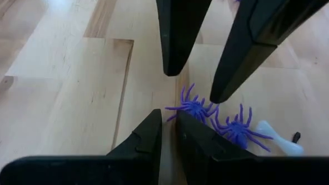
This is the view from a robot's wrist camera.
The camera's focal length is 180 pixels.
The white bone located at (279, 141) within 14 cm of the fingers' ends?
Yes.
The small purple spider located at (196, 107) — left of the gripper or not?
No.
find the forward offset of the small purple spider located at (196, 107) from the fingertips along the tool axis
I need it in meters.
0.006 m.
